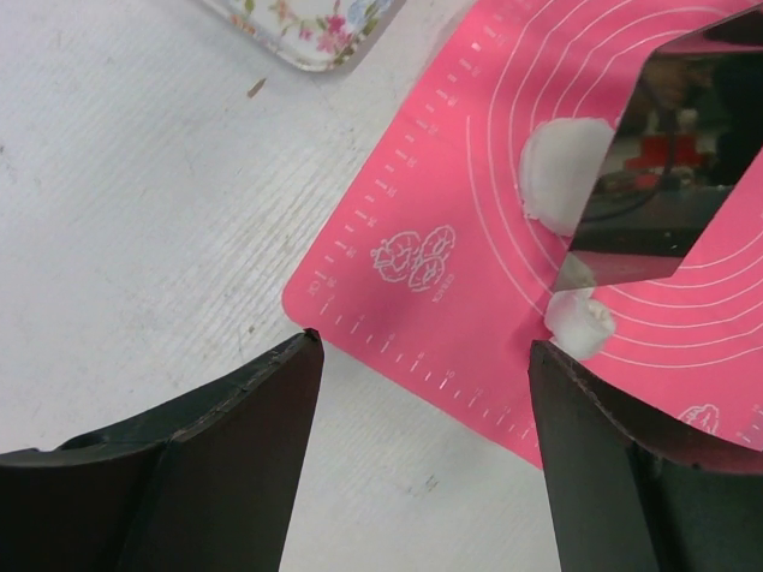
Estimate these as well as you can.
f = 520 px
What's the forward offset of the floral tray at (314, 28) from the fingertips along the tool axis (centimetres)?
18.7 centimetres more.

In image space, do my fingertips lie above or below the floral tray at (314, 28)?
The fingertips appear below the floral tray at (314, 28) in the camera image.

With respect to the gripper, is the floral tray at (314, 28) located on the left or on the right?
That's left.

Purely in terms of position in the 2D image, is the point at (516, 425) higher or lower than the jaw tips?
The point at (516, 425) is lower in the 2D image.

